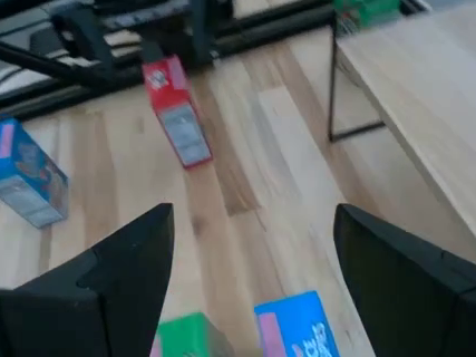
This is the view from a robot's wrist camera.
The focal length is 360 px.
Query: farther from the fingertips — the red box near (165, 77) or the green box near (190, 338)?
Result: The red box.
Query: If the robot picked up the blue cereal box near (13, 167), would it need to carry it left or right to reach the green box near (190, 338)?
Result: Right.
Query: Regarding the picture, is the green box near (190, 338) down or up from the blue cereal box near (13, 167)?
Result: Down.
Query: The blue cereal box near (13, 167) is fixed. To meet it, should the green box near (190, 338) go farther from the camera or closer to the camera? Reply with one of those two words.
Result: Farther.
